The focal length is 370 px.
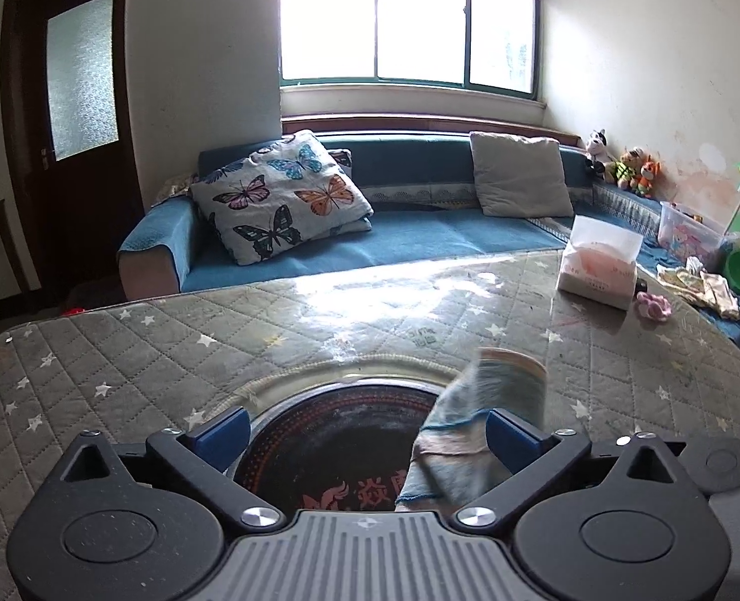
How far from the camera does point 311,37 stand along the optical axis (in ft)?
6.599

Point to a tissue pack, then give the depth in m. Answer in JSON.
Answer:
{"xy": [598, 264], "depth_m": 0.460}

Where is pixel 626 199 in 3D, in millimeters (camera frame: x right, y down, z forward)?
(1480, -607, 1725)

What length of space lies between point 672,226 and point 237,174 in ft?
6.764

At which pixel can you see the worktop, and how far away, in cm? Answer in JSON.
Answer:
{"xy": [116, 369], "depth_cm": 34.8}

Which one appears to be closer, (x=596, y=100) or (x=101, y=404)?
(x=101, y=404)

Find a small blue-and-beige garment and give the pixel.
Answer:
(470, 429)

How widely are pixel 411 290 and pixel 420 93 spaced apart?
228.0 cm

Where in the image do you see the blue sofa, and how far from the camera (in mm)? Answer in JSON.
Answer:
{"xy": [416, 234], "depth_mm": 1536}

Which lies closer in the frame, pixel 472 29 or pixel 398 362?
pixel 398 362

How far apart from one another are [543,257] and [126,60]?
195.0cm

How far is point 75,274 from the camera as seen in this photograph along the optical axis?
1762 mm

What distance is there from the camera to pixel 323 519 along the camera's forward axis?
0.060 m

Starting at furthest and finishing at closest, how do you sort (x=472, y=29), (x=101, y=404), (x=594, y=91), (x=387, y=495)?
(x=472, y=29) → (x=594, y=91) → (x=101, y=404) → (x=387, y=495)

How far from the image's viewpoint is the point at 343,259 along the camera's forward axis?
4.311 feet

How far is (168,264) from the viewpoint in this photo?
1.027 metres

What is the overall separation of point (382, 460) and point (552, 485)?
226 mm

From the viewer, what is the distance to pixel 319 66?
2.133 m

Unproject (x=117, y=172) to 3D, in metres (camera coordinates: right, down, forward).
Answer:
(-1.364, -0.714, 1.589)

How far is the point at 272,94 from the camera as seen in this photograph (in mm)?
1576

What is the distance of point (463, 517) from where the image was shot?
6.1cm

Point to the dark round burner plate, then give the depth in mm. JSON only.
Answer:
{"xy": [336, 450], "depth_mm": 285}
